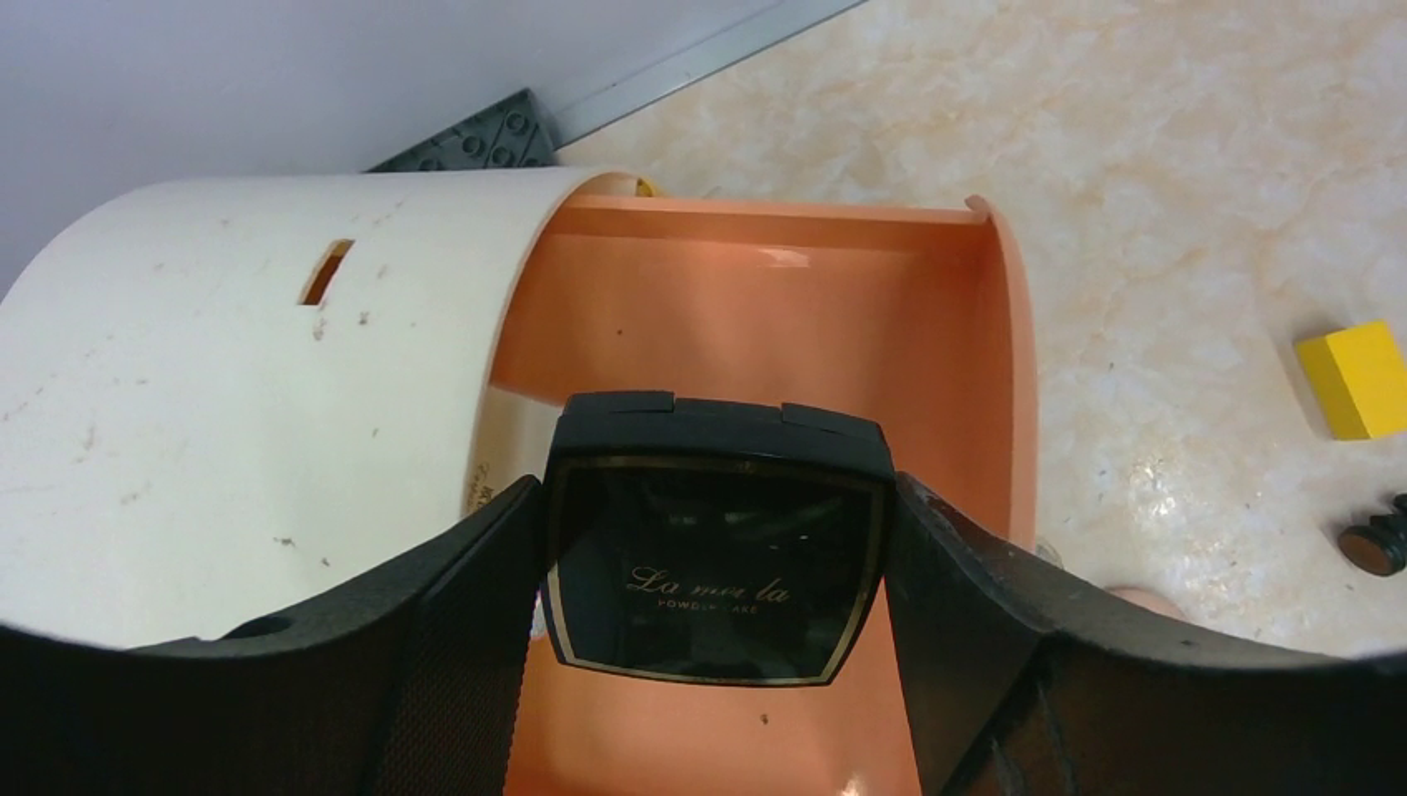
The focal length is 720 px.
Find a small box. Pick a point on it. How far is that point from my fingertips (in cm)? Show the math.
Where the fingertips would meet: pixel (715, 491), depth ≈ 14.9 cm
Small box: pixel (1351, 360), depth ≈ 31.9 cm
Forward = object depth - fingertip depth = 31.9 - 14.9 = 17.0 cm
Right of the fingertips ≈ 28.6 cm
Down from the fingertips ≈ -3.6 cm
Straight-line distance = sqrt(forward^2 + right^2 + down^2) = sqrt(17.0^2 + 28.6^2 + (-3.6)^2) = 33.5 cm
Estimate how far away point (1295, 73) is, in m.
0.358
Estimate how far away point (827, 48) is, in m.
0.413
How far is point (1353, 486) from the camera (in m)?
0.336
